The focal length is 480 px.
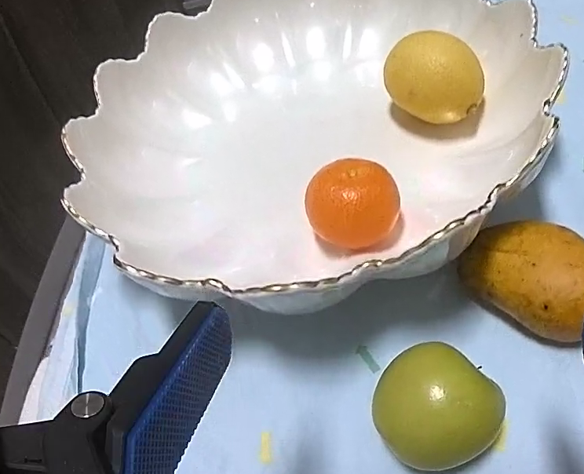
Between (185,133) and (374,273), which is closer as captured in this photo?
(374,273)

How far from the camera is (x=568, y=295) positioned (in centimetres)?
16.7

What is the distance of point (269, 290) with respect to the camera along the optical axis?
15.9 cm

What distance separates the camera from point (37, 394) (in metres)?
0.242

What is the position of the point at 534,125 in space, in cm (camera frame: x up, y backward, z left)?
(5.1, -20.0, -11.1)

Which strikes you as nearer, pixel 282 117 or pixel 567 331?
pixel 567 331

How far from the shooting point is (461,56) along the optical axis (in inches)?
9.55

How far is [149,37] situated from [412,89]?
7.69 inches

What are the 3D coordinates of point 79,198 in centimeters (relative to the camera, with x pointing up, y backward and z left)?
(1.6, -22.6, 10.8)

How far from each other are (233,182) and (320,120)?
0.072 m

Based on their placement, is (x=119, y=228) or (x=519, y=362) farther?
(x=119, y=228)

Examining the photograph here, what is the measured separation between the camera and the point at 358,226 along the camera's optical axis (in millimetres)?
215

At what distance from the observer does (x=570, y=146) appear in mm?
249

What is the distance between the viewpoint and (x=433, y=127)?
10.91 inches

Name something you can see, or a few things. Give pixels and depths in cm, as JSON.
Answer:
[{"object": "lemon", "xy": [434, 75], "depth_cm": 24.4}, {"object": "bowl", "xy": [193, 144], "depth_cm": 31.7}, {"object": "orange", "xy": [352, 203], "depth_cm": 21.4}]

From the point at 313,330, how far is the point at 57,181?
0.912m

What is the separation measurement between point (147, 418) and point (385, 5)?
329 mm

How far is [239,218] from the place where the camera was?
0.271 metres
